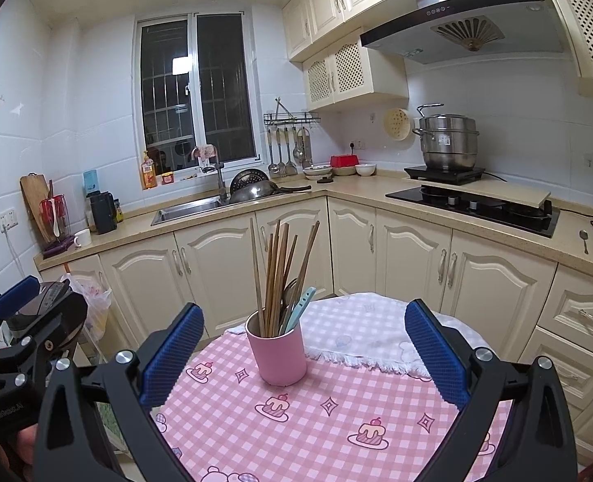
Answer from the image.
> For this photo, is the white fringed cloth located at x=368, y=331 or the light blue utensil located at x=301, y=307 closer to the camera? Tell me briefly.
the light blue utensil
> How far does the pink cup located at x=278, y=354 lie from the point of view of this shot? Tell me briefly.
Estimated at 33cm.
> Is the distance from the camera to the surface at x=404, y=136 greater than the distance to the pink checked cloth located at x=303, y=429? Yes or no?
yes
